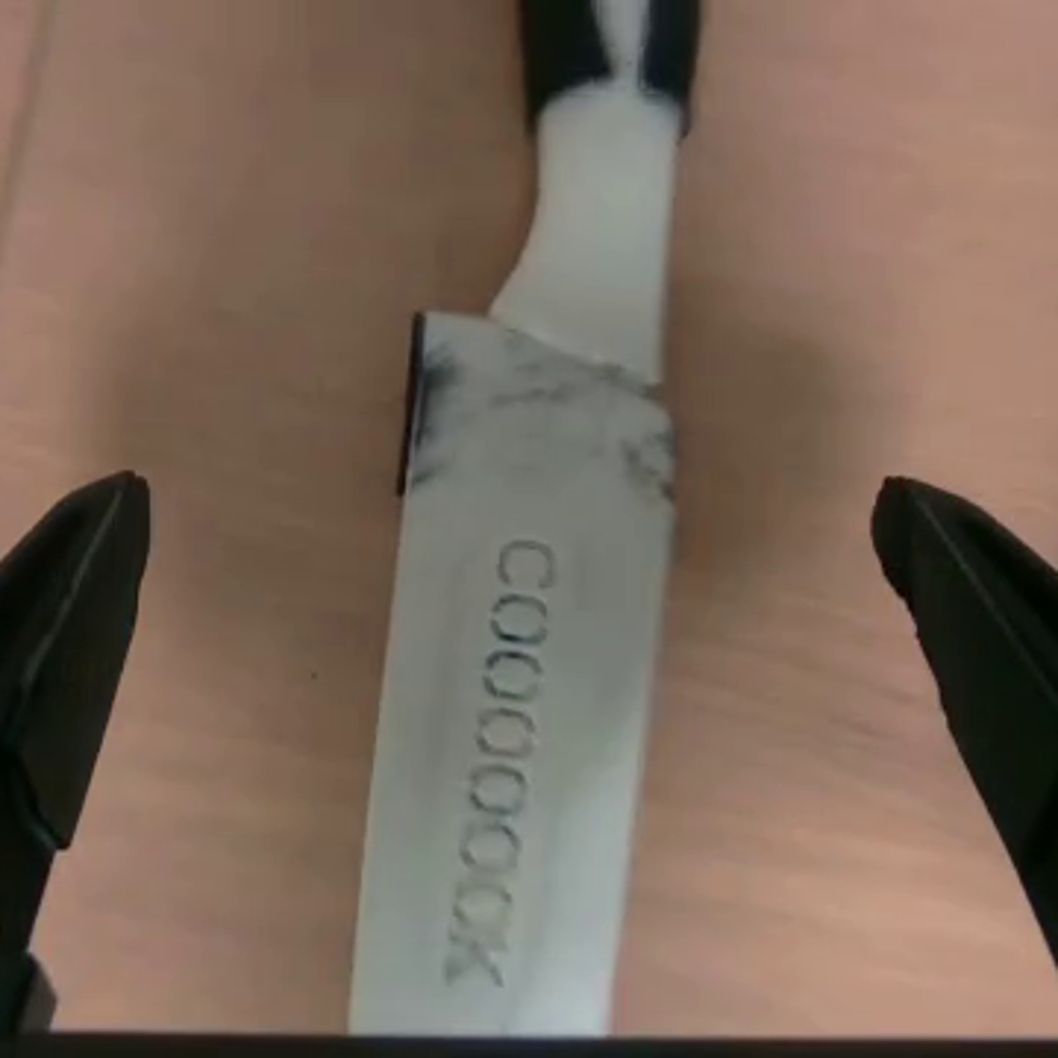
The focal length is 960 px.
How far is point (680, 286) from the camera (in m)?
0.18
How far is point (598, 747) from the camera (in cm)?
16.0
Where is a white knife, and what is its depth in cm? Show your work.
Position in the image: (542, 436)
Endpoints: (407, 505), (670, 530)
Apparent span = sqrt((670 - 407)^2 + (530 - 505)^2) = 264 px
True span: about 4.7 cm
Distance from the camera = focal length * true span / apparent span = 960 * 4.7 / 264 = 17.1 cm
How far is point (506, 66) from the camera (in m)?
0.19
